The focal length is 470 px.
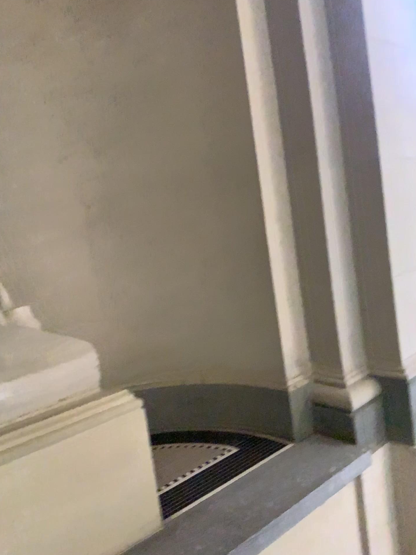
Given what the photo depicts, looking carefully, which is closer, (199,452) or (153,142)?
(199,452)

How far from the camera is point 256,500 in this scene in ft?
5.61

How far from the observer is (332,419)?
2111 mm

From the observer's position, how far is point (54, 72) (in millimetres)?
2291

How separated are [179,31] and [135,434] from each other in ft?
5.84

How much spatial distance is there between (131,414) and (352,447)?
3.42 feet

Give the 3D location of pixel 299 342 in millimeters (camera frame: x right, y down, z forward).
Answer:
(438, 309, 2230)

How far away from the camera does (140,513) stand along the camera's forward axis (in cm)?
157

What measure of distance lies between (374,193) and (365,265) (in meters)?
0.32

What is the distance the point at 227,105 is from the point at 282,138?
288mm

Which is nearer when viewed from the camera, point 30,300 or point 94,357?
point 94,357

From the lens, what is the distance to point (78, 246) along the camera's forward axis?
7.78ft

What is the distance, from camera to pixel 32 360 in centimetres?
152

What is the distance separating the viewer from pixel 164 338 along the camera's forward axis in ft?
7.97

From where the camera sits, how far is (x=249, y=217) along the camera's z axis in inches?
83.7

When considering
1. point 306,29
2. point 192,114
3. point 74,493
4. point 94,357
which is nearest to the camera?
point 74,493

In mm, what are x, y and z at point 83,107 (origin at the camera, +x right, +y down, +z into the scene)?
(-618, -839, 2317)

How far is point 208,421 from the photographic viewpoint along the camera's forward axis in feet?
7.78

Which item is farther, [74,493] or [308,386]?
[308,386]

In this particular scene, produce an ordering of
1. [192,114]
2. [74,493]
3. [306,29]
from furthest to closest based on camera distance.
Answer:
[192,114] > [306,29] > [74,493]

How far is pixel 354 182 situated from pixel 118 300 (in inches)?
50.8

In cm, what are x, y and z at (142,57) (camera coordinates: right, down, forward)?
(-32, -106, 226)

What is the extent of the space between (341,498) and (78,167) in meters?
1.96
